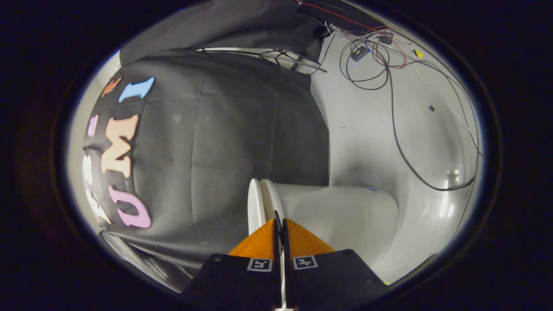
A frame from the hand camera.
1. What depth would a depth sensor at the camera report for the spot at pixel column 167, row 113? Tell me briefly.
Approximately 16.8 inches.
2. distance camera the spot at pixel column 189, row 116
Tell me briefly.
18.1 inches or so.
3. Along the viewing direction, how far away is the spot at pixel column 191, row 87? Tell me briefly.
It's 17.9 inches away.
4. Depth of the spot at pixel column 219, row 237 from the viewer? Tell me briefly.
It's 19.1 inches away.
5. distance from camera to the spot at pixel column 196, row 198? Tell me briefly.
Close to 18.1 inches.
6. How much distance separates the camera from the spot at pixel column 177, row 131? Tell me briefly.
Somewhere near 17.5 inches.
